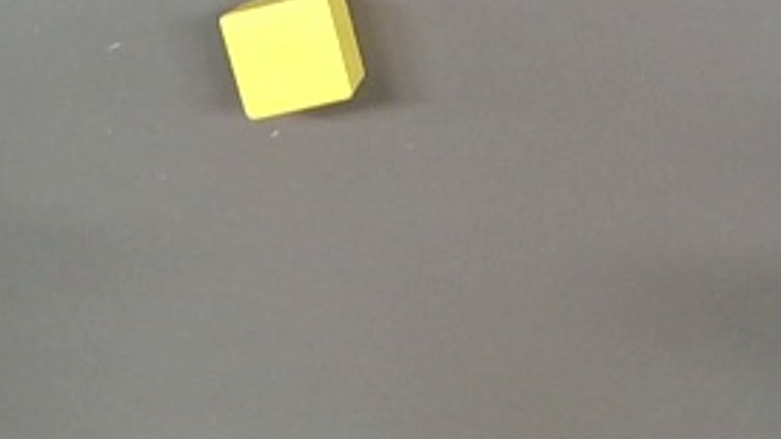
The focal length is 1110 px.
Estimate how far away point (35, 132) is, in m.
0.554
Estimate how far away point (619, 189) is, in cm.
54.4
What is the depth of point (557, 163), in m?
0.543
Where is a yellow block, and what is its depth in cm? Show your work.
Location: (295, 58)
Edges: (231, 67), (355, 36)
Size in the image = sqrt((355 - 231)**2 + (67 - 36)**2) = 128 px
Physical size ~ 5.7 cm
Depth = focal length * physical size / size in the image = 1110 * 5.7 / 128 = 49.4 cm
